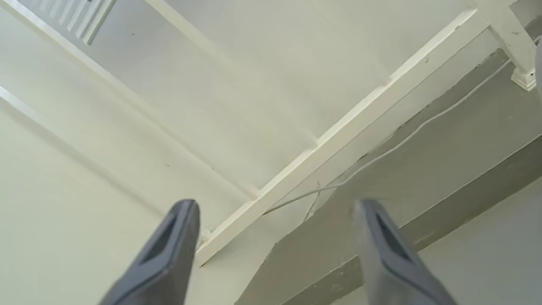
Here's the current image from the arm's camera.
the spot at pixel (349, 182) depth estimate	996 millimetres
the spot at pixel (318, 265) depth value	853 millimetres
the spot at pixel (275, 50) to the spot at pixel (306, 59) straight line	81 millimetres
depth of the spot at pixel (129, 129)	961 millimetres
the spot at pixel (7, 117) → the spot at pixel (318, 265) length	779 millimetres
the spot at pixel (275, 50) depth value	981 millimetres
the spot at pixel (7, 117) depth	854 millimetres
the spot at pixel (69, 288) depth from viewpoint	864 millimetres
